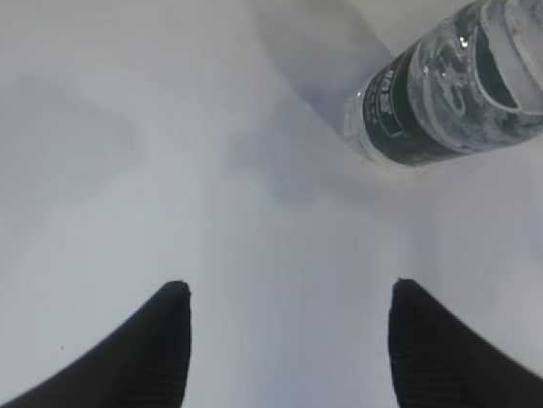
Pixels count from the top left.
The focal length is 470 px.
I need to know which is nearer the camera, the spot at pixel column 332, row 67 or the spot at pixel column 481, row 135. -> spot at pixel column 481, row 135
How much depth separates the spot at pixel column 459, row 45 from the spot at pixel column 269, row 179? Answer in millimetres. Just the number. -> 103
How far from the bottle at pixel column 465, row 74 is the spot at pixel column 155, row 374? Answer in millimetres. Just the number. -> 146
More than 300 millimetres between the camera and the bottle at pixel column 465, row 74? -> nope
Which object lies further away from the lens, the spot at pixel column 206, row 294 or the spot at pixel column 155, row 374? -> spot at pixel column 206, row 294
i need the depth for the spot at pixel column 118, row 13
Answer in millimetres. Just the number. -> 264
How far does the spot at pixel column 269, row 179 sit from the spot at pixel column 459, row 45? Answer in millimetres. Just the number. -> 132
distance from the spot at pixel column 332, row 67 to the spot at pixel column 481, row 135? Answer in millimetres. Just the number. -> 125
